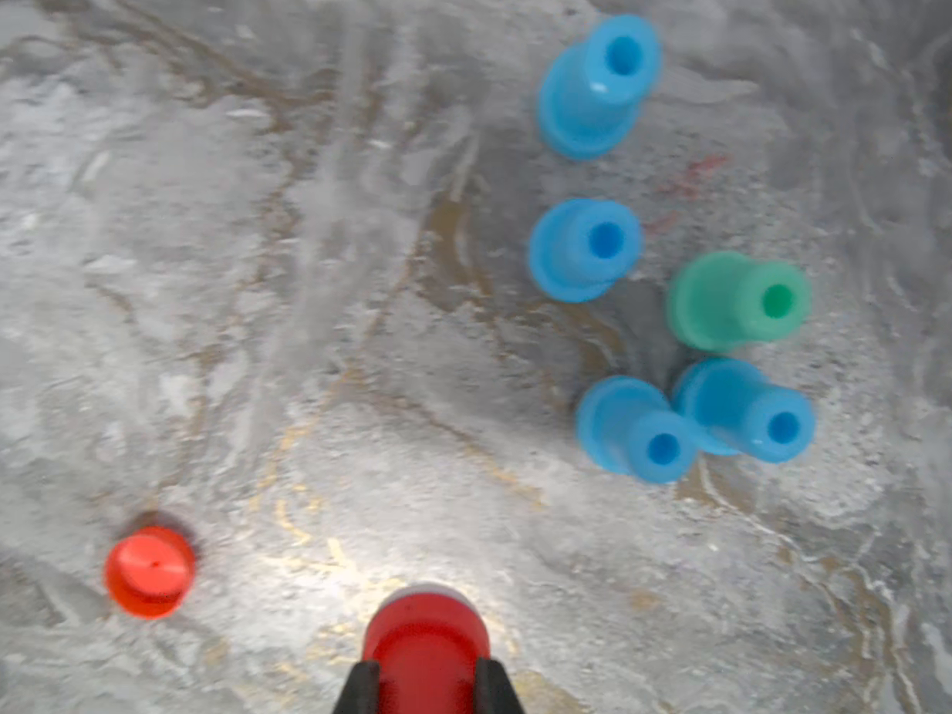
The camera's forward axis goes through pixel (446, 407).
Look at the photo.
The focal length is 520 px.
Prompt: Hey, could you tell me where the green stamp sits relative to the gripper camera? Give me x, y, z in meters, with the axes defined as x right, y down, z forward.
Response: [0.072, -0.021, 0.124]

